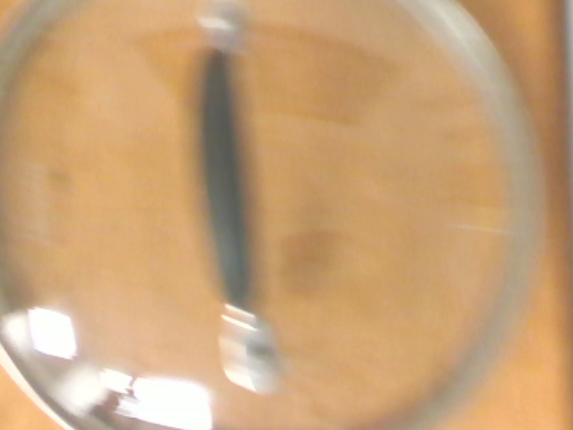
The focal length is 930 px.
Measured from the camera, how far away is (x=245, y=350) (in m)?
0.29

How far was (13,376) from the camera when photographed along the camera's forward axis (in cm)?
28.9

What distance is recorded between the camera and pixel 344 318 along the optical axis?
0.29 metres

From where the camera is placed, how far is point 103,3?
0.30 meters

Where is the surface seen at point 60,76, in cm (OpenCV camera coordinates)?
(-7.1, -4.3, 29.5)

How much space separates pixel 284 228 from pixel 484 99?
0.07 meters

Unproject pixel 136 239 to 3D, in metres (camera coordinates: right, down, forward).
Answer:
(-0.047, 0.008, 0.291)

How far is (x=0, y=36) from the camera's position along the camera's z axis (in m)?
0.29

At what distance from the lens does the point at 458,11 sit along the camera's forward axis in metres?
0.29

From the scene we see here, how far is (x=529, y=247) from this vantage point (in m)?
0.29

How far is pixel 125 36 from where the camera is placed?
0.29 meters

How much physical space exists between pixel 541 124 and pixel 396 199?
0.05 meters

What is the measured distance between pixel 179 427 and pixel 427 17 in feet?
0.48

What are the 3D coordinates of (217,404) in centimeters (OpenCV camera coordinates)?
(-2.1, 5.8, 28.6)

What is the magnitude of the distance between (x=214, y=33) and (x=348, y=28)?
0.04 metres

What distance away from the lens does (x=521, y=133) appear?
0.948ft

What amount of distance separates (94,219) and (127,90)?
0.04 meters

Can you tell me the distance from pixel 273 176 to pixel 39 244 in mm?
76
